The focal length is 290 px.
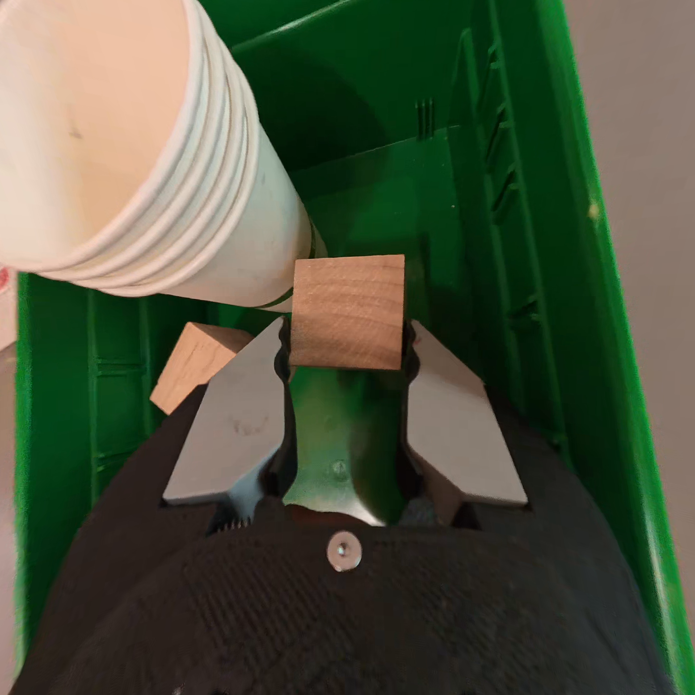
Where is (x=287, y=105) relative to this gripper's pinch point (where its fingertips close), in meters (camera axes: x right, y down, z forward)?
(-0.032, -0.118, 0.007)

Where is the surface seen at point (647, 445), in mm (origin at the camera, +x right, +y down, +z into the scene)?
(68, 22, 66)

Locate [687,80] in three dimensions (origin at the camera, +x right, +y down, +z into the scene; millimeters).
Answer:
(178, -140, 153)

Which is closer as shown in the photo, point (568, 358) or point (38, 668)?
point (38, 668)

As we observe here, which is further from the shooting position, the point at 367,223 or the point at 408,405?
the point at 367,223

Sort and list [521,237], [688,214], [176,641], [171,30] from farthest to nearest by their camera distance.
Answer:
[688,214]
[521,237]
[171,30]
[176,641]

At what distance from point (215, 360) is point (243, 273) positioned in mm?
62

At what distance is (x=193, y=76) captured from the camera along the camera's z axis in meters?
0.062

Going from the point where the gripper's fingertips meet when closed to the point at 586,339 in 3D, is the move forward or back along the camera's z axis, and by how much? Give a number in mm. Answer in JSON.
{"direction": "back", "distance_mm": 75}

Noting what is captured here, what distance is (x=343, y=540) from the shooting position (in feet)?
0.171

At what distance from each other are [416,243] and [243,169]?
0.124m

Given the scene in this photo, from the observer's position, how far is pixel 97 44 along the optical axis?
79mm

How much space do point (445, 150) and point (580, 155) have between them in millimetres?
132

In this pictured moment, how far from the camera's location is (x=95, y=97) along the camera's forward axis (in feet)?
0.269

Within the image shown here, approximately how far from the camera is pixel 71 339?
139 mm

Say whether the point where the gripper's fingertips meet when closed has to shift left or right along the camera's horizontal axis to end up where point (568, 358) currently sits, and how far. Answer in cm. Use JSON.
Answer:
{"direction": "right", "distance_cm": 6.5}

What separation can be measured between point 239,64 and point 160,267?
126 millimetres

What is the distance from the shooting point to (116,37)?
0.248 feet

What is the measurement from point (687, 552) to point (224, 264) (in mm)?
246

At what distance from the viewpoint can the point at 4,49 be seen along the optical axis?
0.279 feet

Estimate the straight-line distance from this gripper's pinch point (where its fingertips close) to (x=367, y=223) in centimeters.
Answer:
7.8

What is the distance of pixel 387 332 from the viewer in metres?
0.123

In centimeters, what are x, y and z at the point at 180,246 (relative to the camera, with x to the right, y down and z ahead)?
(-4.5, -2.7, 7.8)

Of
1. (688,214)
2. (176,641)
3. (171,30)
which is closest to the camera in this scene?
(176,641)

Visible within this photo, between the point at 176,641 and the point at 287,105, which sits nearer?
the point at 176,641

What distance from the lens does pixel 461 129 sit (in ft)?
0.509

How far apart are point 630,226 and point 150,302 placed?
273mm
